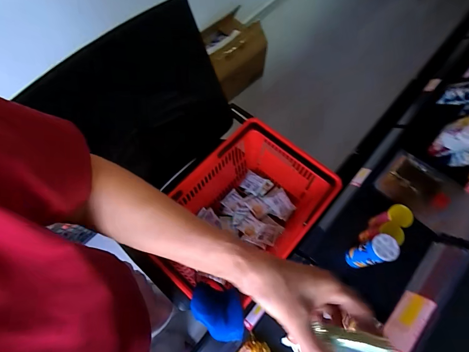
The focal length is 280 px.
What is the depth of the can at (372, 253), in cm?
85.3
